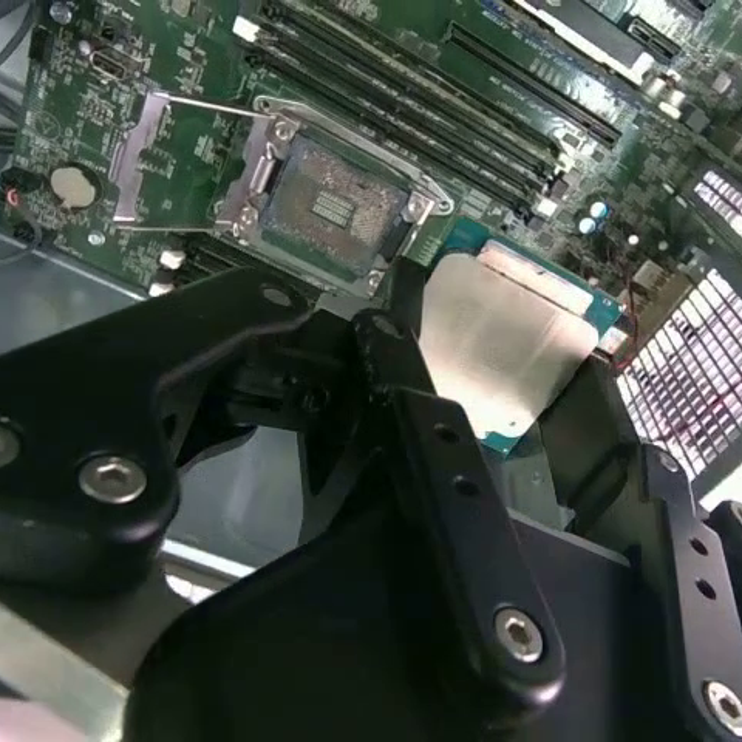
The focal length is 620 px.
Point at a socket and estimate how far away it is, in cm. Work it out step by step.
Location: (323, 204)
Edge pixels: (269, 189), (406, 232)
Size in pixels = √((406 - 269)² + (232 - 189)²) = 144 px
True size ≈ 6.9 cm
Depth = focal length × true size / size in pixels = 620 × 6.9 / 144 = 29.7 cm
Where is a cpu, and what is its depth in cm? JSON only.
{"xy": [504, 347], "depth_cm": 14.7}
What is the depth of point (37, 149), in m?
0.288
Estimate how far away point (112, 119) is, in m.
0.281
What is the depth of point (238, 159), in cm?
29.2
